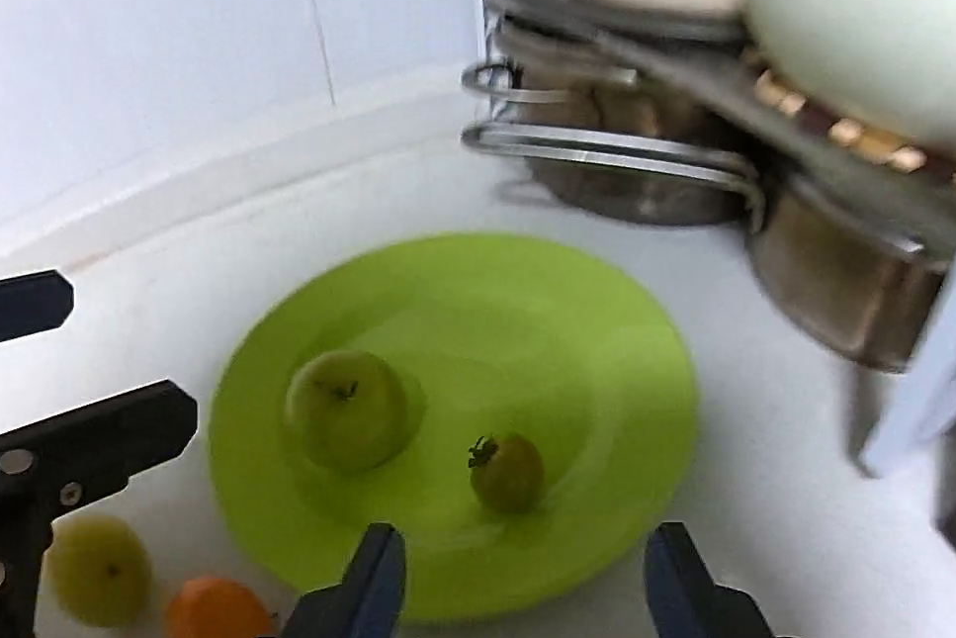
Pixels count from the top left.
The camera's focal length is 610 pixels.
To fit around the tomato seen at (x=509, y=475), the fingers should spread 0.028 m.
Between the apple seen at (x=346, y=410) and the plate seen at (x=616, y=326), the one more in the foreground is the apple.
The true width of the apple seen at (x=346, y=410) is 0.047 m.
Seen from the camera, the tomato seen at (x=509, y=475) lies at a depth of 0.223 m.
